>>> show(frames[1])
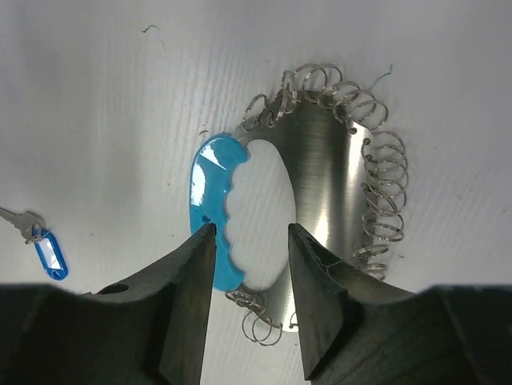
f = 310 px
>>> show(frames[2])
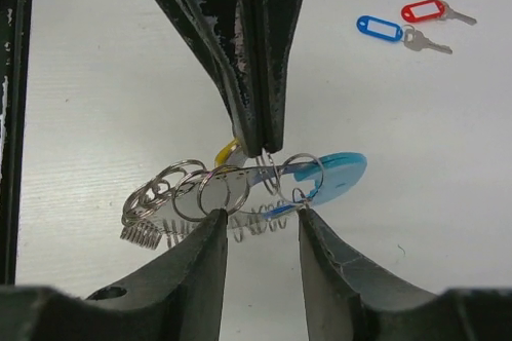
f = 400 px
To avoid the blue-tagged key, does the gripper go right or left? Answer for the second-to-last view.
right
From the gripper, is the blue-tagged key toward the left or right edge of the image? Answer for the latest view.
right
